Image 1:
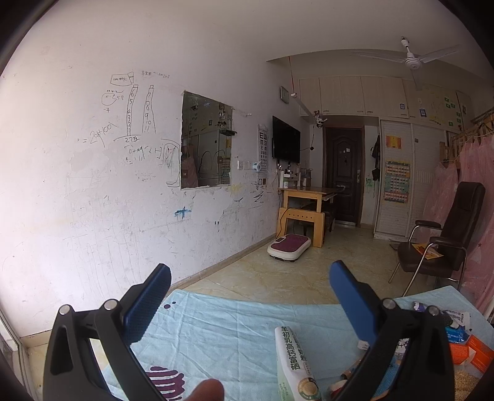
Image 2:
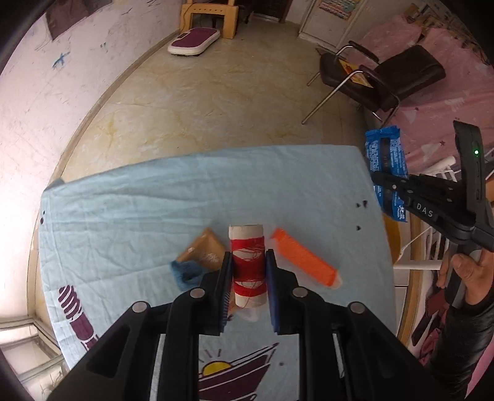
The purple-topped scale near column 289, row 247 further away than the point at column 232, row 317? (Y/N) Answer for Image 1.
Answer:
Y.
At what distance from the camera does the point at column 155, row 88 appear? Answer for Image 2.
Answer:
~1.100 meters.
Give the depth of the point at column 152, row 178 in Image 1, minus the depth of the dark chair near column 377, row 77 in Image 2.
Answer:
0.417 meters.
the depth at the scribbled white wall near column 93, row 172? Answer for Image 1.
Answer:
~0.767 meters.
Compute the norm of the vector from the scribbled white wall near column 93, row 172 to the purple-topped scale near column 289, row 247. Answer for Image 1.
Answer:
~1.922 meters.
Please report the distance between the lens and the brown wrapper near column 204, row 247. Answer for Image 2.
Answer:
~0.192 meters.
